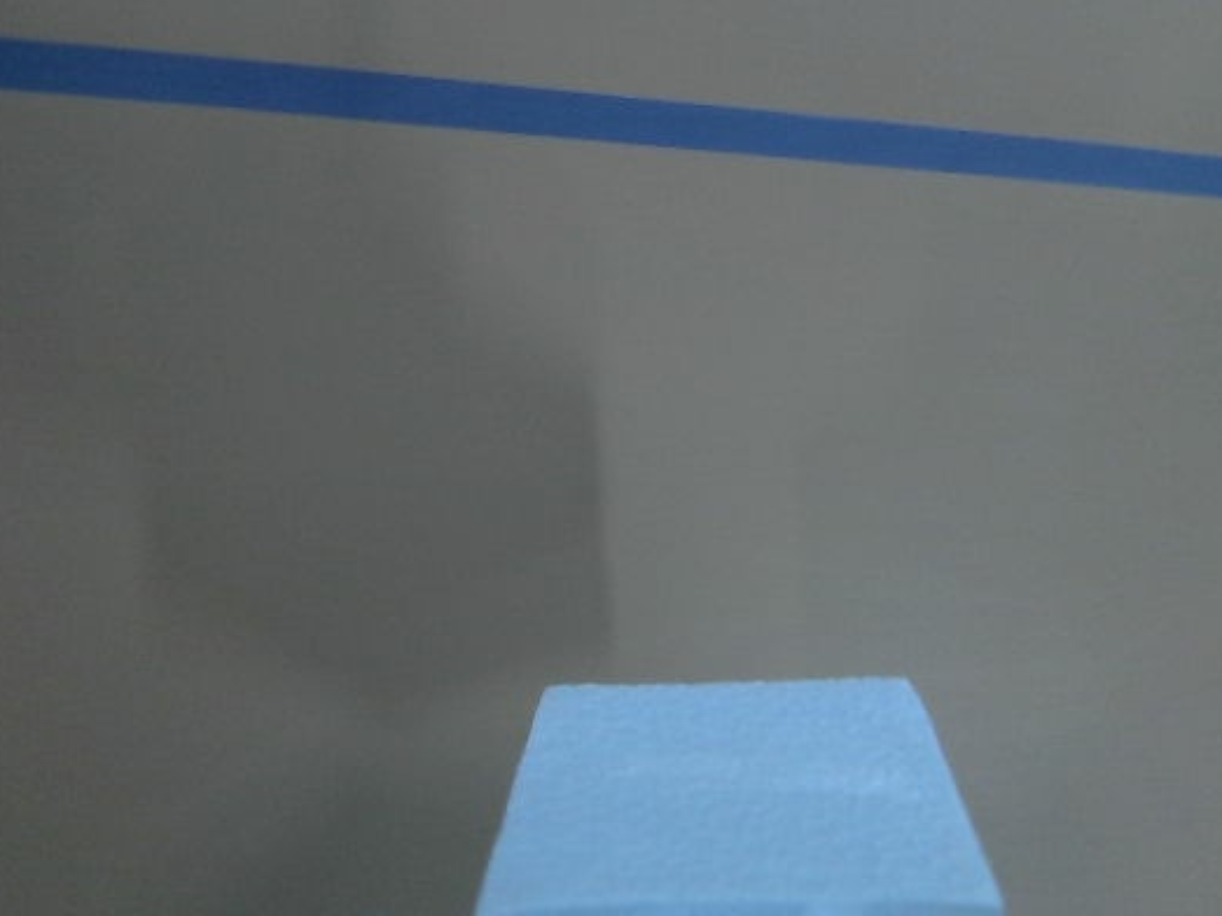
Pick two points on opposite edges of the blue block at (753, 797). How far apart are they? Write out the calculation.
True span ≈ 6.4 cm
Edge pixels: (510, 797), (959, 797)
Span in the image = 959 - 510 = 449 px
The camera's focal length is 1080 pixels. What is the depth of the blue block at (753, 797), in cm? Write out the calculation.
Depth = focal length · true span / span in the image = 1080 · 6.4 / 449 = 15.4 cm
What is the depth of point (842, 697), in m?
0.176
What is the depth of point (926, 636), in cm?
27.0
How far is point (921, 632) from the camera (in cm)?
26.9
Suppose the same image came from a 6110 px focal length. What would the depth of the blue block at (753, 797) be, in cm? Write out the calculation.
Depth = focal length · true span / span in the image = 6110 · 6.4 / 449 = 87.1 cm
